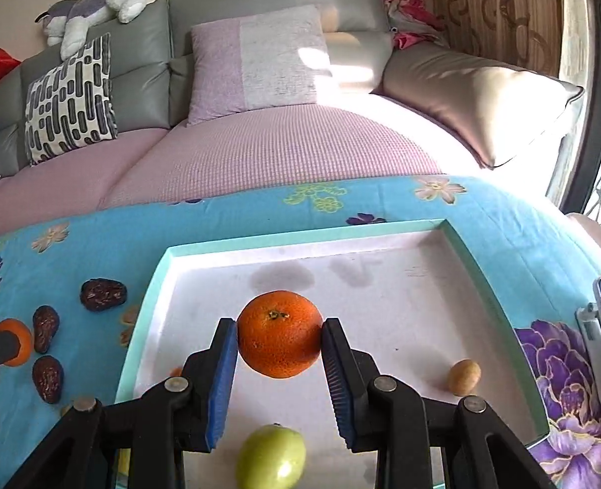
what depth is the spot at pixel (422, 48) at
approx. 78.4 centimeters

So how far is the spot at pixel (34, 175) from the spot at pixel (422, 48)?
approx. 128.4 centimeters

So how far away from us is the spot at pixel (384, 100) in this picture?
approx. 72.9 centimeters

